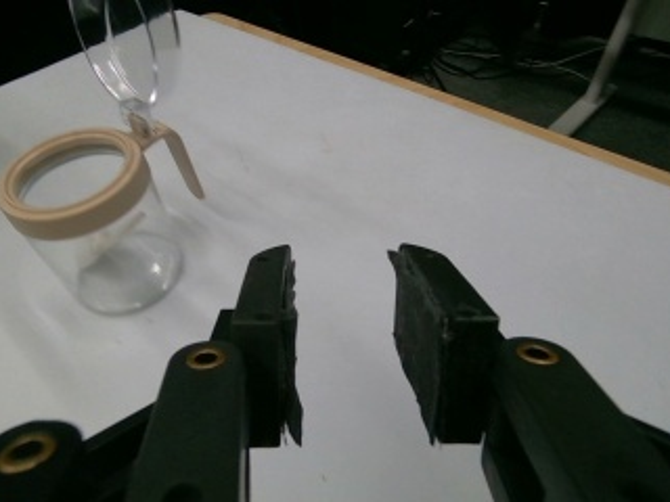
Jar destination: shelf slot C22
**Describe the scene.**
A clear jar with a beige rim and an open, hinged lid stands on a white tabletop. Two black gripper fingers reach in from the bottom of the view. Beyond the table's wooden edge, some cables and a pale table or stand leg are visible in a dark area.

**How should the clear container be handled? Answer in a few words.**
Gently, gripping around its body.

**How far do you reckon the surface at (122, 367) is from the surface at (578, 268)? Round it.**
Estimated: 30 cm.

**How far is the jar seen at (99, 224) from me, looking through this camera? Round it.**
About 23 cm.

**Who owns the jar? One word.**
Unknown

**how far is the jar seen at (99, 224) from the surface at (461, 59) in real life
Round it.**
Just about 190 cm.

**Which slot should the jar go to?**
The jar should go to shelf slot C22.

